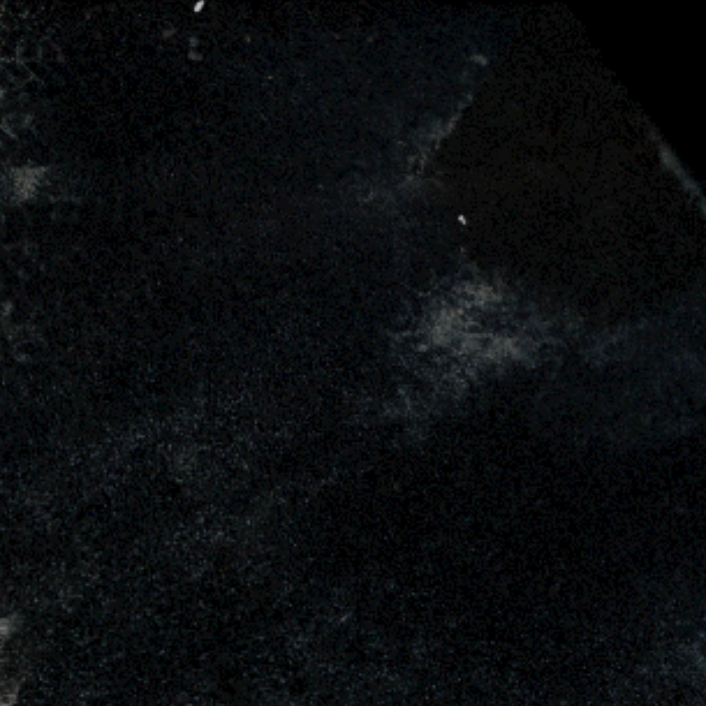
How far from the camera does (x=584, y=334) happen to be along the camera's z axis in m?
4.44

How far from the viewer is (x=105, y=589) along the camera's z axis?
2566mm

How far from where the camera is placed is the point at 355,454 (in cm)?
333

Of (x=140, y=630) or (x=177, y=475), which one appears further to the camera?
(x=177, y=475)

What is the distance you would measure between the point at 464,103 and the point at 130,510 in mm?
3583

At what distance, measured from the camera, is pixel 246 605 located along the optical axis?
2.77 m

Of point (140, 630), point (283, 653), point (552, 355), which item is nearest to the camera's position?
point (140, 630)

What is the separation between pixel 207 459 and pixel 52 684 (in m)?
1.01

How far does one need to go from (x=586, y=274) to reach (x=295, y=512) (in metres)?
2.62

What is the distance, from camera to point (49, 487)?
2648mm

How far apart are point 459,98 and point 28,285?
10.6 ft

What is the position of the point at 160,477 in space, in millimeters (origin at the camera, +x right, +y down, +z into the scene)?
(-769, 499, 2860)

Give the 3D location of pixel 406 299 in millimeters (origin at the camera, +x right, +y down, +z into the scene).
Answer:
(262, -271, 3939)

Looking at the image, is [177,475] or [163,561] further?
[177,475]

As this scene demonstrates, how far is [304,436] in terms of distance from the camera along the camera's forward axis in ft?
10.7

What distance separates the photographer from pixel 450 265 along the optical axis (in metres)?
4.22

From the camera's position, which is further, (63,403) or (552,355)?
(552,355)

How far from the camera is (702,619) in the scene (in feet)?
12.4

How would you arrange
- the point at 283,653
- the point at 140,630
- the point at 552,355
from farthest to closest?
the point at 552,355 → the point at 283,653 → the point at 140,630

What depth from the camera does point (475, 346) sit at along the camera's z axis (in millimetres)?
4000

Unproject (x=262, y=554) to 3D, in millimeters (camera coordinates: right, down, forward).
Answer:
(-368, 806, 2901)

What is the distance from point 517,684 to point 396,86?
139 inches

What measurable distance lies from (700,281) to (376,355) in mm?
2753
